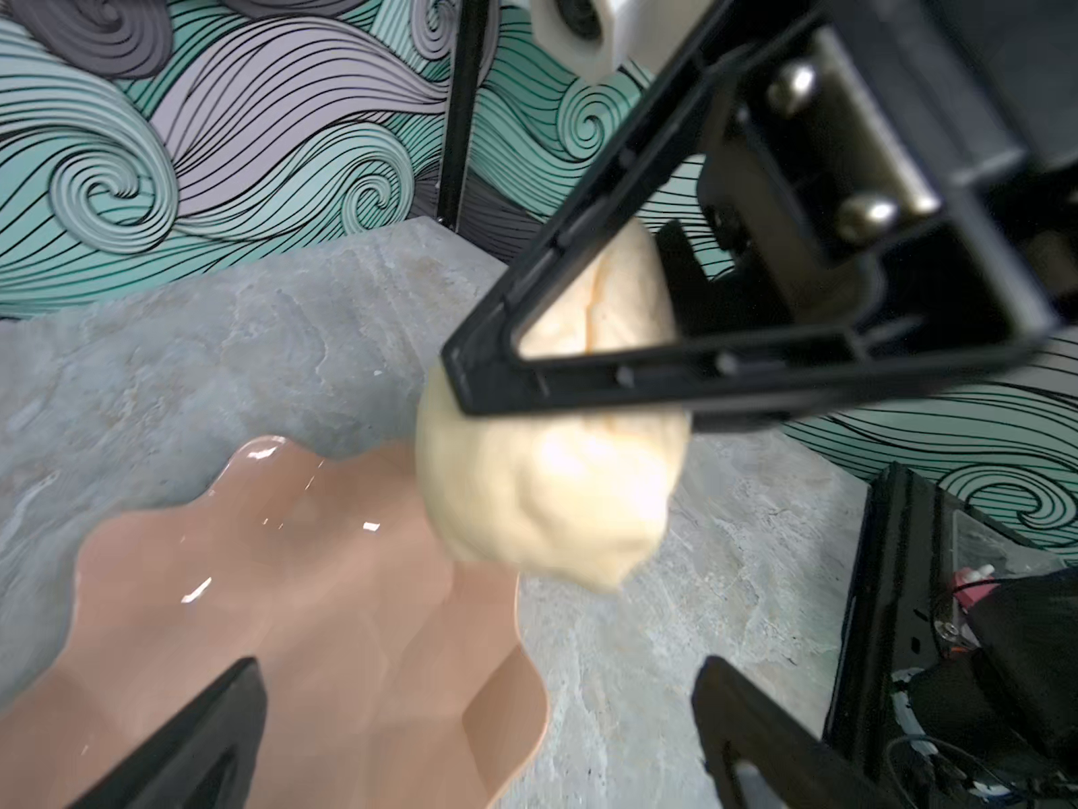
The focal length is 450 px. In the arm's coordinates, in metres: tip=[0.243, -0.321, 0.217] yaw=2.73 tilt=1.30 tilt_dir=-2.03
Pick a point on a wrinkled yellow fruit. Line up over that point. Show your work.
Wrinkled yellow fruit: at (544, 493)
Going straight down, the gripper lands: below the image
Gap right in the image ≈ 0.008 m
Gap up in the image ≈ 0.022 m
Image right, in the arm's axes = (cos(yaw), sin(yaw)) = (cos(2.73), sin(2.73)) = (-0.916, 0.400)
Image up, in the arm's axes = (-sin(yaw), cos(yaw)) = (-0.400, -0.916)
Move = gap right × image right + gap up × image up = 0.008 × (-0.916, 0.400) + 0.022 × (-0.400, -0.916) = (-0.016, -0.017) m
Target = tip + move = (0.243, -0.321) + (-0.016, -0.017) = (0.227, -0.338) m
Distance to move = √((-0.016)² + (-0.017)²) = 0.023 m
Lined up before moving (within 0.02 m)? 0.023 ≥ 0.02, so no
